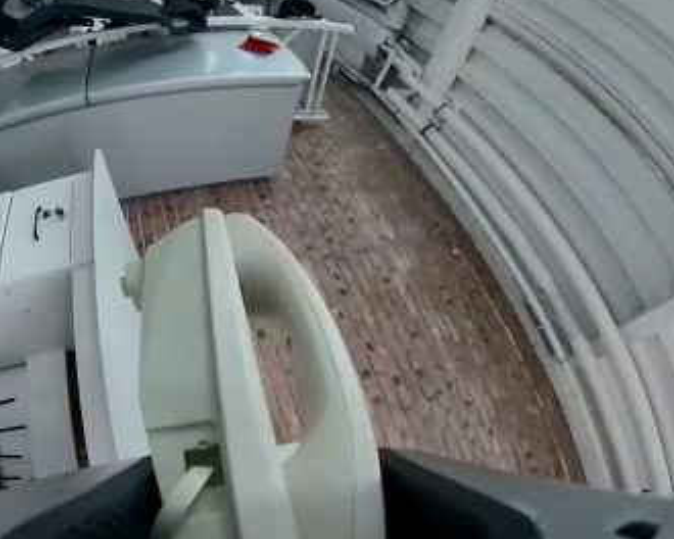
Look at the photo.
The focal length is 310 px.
Given the point at <115, 401> and the handset @ <260, 421>, return the one farther from the camera.
Options: the point at <115, 401> | the handset @ <260, 421>
the point at <115, 401>
Can you tell how much farther the camera is from the point at <487, 141> than from the point at <509, 295>?
Options: 29.5 centimeters | 44.4 centimeters | 19.6 centimeters
29.5 centimeters
In terms of distance from the camera, does the point at <342, 533> exceed the point at <474, 339>?
Options: No | Yes
No
For this image, determine the depth of the point at <507, 339>.
Options: 152.3 centimeters | 77.4 centimeters
152.3 centimeters
What distance is the point at <186, 327> from the camera at?
Options: 18.1 centimeters | 8.9 centimeters | 36.9 centimeters
8.9 centimeters
